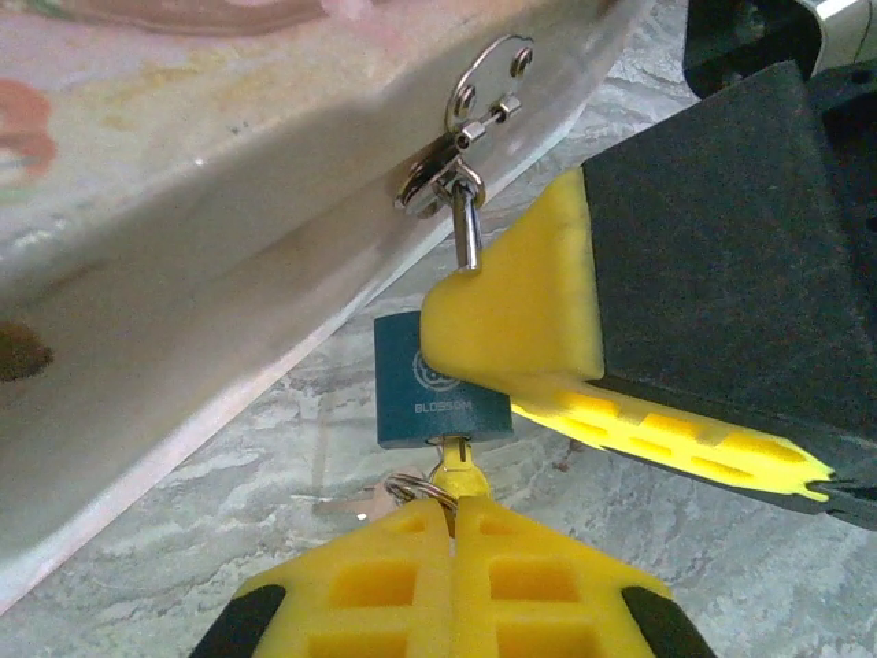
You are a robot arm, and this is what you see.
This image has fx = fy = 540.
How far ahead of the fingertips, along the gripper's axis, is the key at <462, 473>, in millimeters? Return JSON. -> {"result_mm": 7}
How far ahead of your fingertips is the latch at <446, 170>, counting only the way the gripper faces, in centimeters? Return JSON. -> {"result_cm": 3.3}
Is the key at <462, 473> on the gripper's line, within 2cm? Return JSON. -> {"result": true}
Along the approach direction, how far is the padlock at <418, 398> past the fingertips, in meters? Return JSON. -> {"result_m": 0.012}
